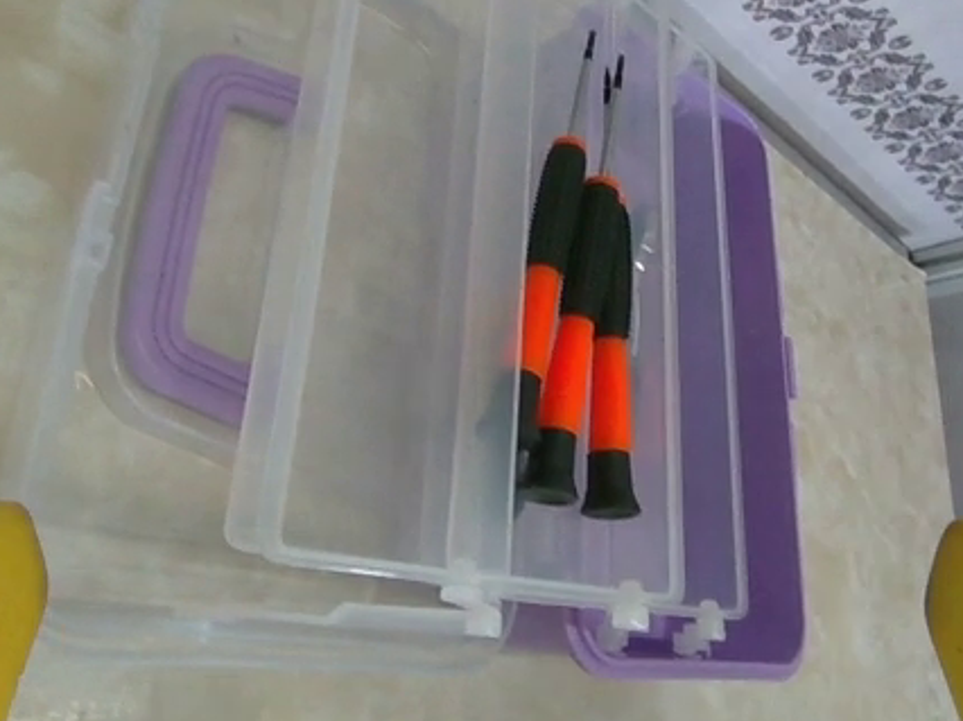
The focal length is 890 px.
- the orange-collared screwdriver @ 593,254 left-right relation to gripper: Right
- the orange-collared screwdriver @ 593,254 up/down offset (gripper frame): Down: 4.2 cm
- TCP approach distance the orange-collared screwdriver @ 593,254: 15.2 cm
